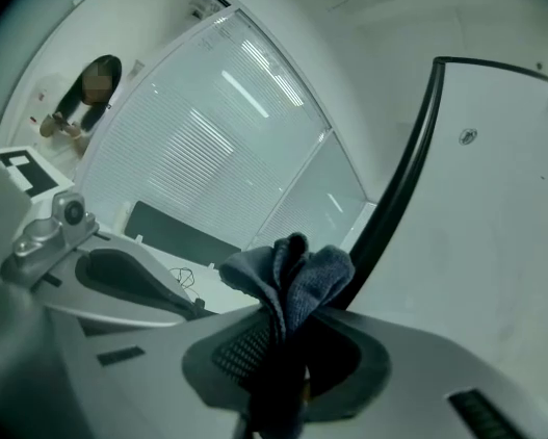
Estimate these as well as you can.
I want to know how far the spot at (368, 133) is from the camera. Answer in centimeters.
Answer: 157
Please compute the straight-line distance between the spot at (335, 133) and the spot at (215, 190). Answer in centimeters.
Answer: 121
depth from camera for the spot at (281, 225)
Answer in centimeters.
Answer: 140
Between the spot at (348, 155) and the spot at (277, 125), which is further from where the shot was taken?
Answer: spot at (348, 155)
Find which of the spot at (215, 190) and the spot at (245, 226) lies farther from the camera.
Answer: spot at (245, 226)
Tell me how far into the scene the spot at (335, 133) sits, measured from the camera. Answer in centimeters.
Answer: 136
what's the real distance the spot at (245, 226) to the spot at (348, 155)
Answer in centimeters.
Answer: 130
